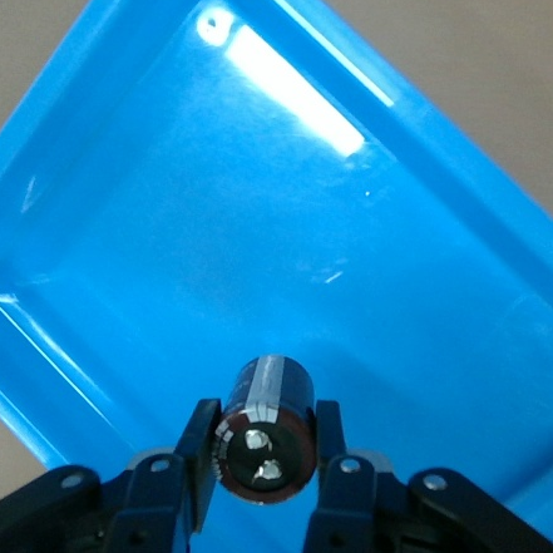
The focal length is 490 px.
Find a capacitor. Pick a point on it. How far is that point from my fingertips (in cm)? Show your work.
Where the fingertips would meet: pixel (266, 446), depth ≈ 16.4 cm
Capacitor: pixel (263, 445), depth ≈ 13.2 cm
Ahead = object depth - fingertip depth = 13.2 - 16.4 = -3.2 cm
Right of the fingertips ≈ 0.1 cm
Down from the fingertips ≈ -1.2 cm
Distance = sqrt(ahead^2 + right^2 + down^2) = sqrt((-3.2)^2 + 0.1^2 + (-1.2)^2) = 3.4 cm
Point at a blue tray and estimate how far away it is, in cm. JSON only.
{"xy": [216, 187], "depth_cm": 24.8}
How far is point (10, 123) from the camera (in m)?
0.234
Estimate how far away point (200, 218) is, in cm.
25.2
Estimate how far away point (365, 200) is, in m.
0.235
